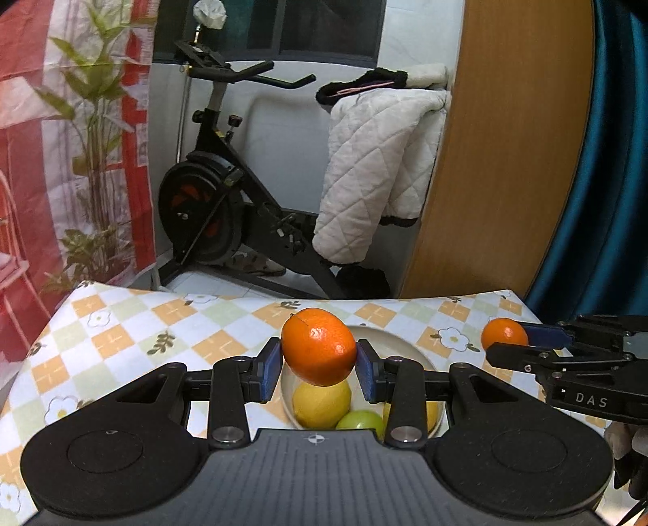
How far is the surface at column 431, row 95 from me, looking through this camera in cm?
Answer:
68 cm.
I'm trying to tell which is farther from the camera, the surface at column 346, row 78 or the surface at column 503, row 207.
Answer:
The surface at column 346, row 78.
hey which is further back, the surface at column 414, row 77 or the surface at column 506, row 395
Answer:
The surface at column 414, row 77.
How far does the camera sit from the surface at column 316, row 18 in cm?
Answer:
102 cm.
The surface at column 546, row 153 — depth in cm?
Answer:
46 cm.
